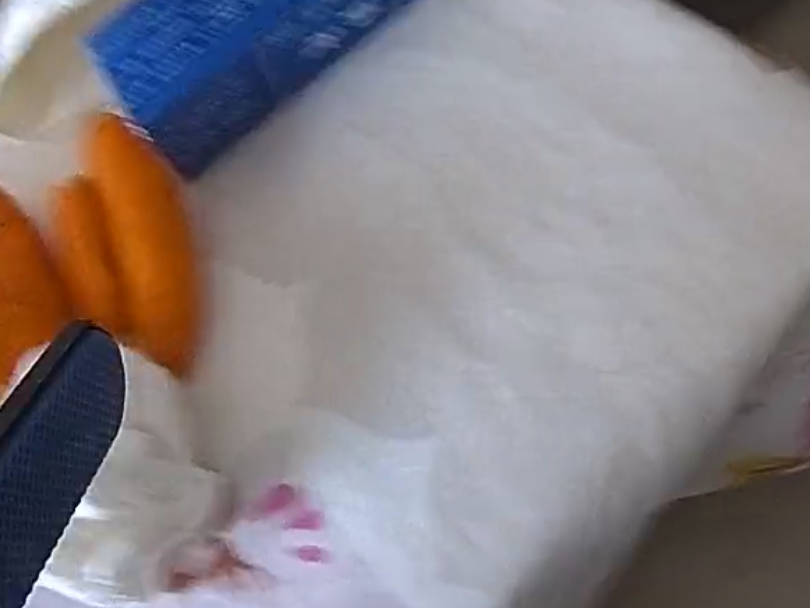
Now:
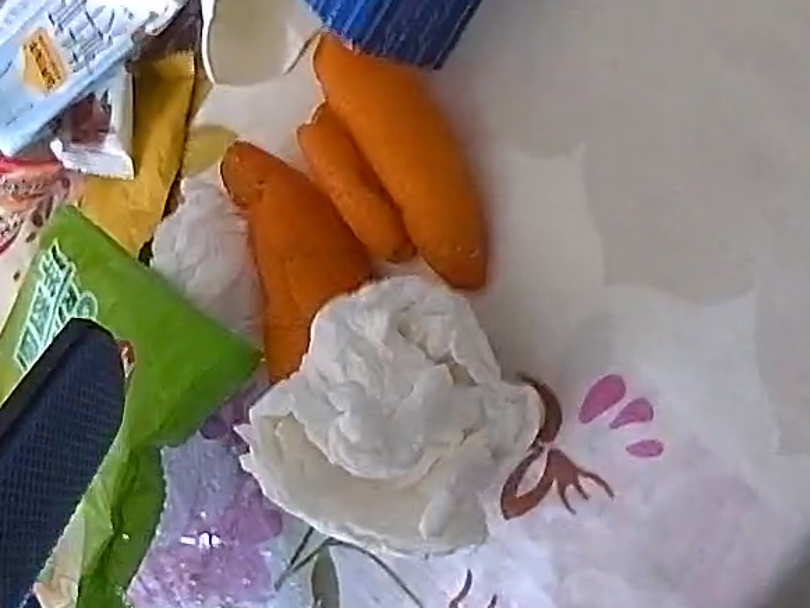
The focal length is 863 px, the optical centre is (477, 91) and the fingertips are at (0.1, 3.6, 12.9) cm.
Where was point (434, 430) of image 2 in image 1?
[119, 489]
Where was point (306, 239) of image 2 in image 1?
[33, 289]
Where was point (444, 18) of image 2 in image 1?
[212, 139]
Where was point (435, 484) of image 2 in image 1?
[111, 537]
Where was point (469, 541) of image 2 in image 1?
[131, 598]
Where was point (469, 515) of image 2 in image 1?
[134, 575]
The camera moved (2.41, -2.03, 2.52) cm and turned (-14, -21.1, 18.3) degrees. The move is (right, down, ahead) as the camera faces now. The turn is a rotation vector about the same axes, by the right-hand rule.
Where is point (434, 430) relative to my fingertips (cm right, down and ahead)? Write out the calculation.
Match in image 1: (119, 489)
Lens distortion: too large to triangulate
Depth by eye ≈ 18.7 cm
Right of the camera ≈ -1.0 cm
Down from the camera ≈ 7.8 cm
From the fingertips = (right, down, depth) − fingertips = (-1.0, 7.8, 18.7) − (0.1, 3.6, 12.9) = (-1.1, 4.2, 5.8) cm
Is that point where the fingertips would close? no
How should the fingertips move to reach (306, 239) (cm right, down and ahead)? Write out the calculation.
Match in image 1: (33, 289)
Lens distortion: too large to triangulate
Depth by eye ≈ 24.8 cm
Right of the camera = (x − centre x) × depth ÷ focal length = (306 − 477) × 24.8 ÷ 863 = -4.9 cm
Down from the camera = (y − centre y) × depth ÷ focal length = (239 − 91) × 24.8 ÷ 863 = 4.3 cm
From the fingertips = (right, down, depth) − fingertips = (-4.9, 4.3, 24.8) − (0.1, 3.6, 12.9) = (-5.0, 0.7, 11.9) cm
Is that point where the fingertips would close? no
